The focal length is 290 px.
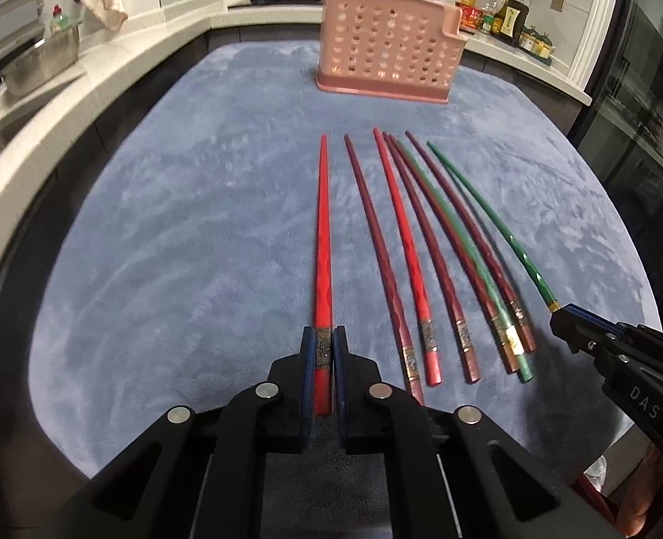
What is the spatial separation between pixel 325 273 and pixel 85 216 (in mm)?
226

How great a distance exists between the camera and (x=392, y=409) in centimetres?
6.4

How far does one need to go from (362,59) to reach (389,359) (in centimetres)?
32.0

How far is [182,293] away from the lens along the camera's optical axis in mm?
164

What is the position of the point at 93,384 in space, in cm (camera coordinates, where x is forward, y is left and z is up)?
(12.4, 14.9, -7.5)

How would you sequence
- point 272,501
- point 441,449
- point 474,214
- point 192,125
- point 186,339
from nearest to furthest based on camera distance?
point 441,449 < point 272,501 < point 186,339 < point 474,214 < point 192,125

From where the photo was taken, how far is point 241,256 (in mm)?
181

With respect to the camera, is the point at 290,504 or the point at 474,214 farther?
the point at 474,214

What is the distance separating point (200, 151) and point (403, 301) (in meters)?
0.22

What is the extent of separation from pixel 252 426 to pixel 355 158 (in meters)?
0.23

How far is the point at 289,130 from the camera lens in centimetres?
25.7

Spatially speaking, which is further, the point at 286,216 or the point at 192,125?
the point at 192,125

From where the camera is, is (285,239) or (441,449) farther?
(285,239)

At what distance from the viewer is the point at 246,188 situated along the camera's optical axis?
0.21 m

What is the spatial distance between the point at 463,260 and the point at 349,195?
0.10 meters

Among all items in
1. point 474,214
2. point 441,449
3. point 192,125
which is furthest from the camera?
point 192,125

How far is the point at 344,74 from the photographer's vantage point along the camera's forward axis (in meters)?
0.29

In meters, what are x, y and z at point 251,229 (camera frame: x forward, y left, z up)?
(0.193, 0.056, 0.028)

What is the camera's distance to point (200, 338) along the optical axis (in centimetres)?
15.2

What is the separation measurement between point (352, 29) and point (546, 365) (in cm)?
37.0

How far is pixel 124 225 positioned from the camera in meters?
0.18

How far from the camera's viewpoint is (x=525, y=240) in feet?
0.70

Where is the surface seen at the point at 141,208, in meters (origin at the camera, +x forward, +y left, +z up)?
(0.196, 0.156, 0.049)
